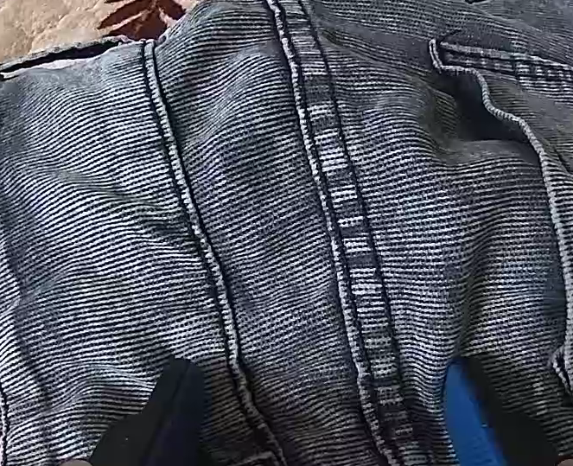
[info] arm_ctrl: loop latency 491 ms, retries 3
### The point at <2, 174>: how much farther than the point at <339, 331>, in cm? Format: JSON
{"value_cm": 2.1}

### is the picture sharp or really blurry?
fairly sharp, a bit grainy

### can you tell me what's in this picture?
a close-up of a dark grey, finely striped garment with raised seams, with two black and blue gripper tips at the bottom and a bit of beige patterned fabric at the top left.

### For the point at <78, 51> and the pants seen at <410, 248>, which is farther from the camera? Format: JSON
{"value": "point at <78, 51>"}

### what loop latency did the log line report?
the loop latency was 491 ms.

